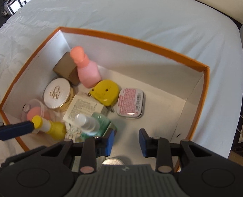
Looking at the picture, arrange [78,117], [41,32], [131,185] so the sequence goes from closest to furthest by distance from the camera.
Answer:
1. [131,185]
2. [78,117]
3. [41,32]

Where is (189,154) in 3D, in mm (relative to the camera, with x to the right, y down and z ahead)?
(40, 33, 66)

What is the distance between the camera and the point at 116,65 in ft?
0.872

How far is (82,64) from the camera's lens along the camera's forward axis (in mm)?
226

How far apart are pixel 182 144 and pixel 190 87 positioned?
0.148m

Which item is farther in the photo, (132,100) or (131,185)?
(132,100)

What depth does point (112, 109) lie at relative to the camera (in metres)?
0.255

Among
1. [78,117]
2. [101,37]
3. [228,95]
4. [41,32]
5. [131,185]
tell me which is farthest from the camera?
[41,32]

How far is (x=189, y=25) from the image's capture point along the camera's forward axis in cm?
34.0

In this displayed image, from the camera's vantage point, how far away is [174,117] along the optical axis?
0.234 metres

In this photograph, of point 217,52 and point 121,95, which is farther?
point 217,52

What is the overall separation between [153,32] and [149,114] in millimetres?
242

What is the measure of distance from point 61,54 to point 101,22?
0.197 metres

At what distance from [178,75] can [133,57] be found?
79 mm

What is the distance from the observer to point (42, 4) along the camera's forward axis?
2.055 ft

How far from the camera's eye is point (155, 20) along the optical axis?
0.361 metres

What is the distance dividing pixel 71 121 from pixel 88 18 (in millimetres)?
382

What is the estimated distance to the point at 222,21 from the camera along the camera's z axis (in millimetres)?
350

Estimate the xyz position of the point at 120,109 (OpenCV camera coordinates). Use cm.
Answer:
(-0.1, 2.0, 23.9)

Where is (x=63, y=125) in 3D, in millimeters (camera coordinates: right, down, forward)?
(-114, 52, 242)

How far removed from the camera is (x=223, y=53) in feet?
0.933

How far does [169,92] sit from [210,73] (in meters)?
0.130

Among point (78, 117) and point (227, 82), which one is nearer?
point (78, 117)
